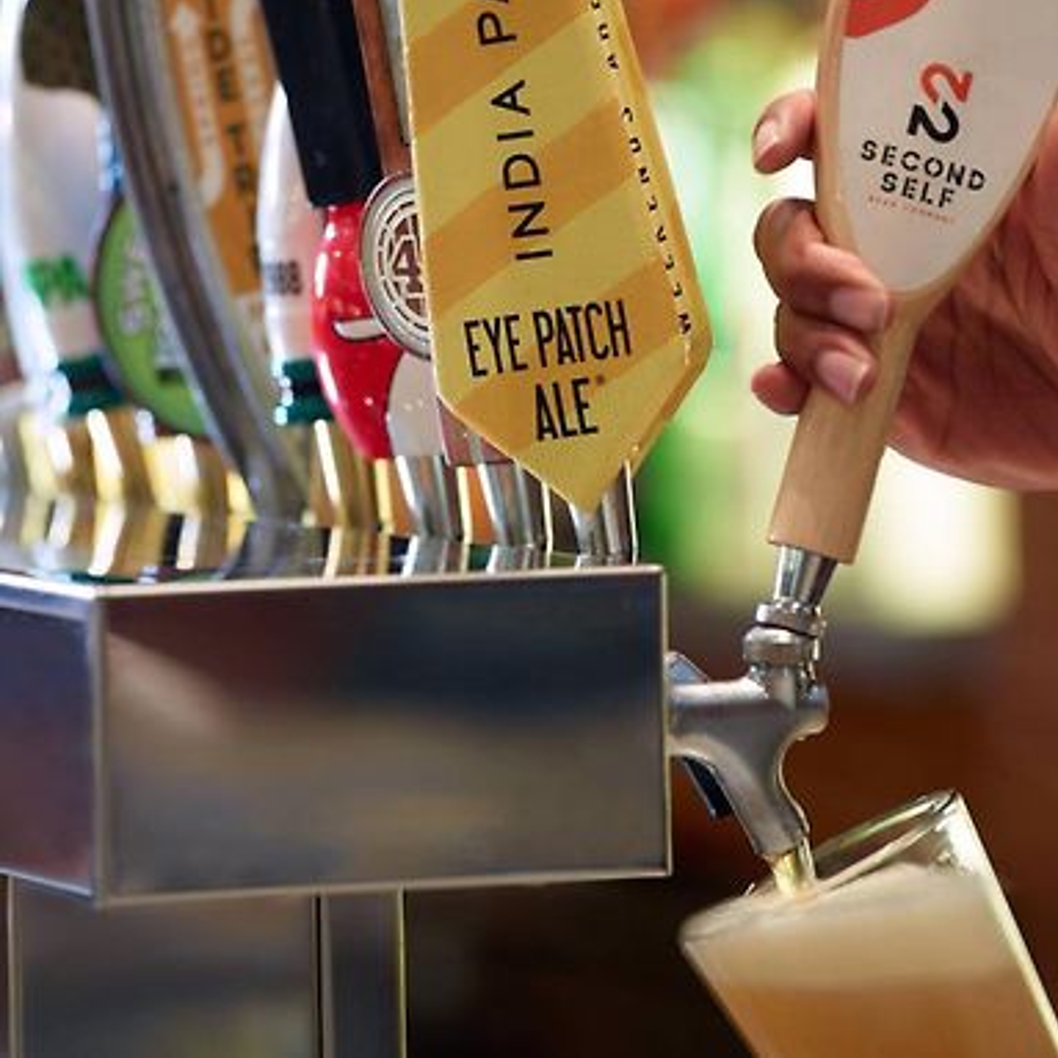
Q1. Is pixel 294,377 more remote from the camera than the chrome beer faucet? Write 1 for yes and 0 for no.
A1. 1

Q2. Estimate depth: the circular logo badge @ 396,263. (in meters) Digits only.
A2. 1.28

Q3. If I'm looking through this camera, how far away is pixel 570,194 in meters? Digits only.
A3. 1.20

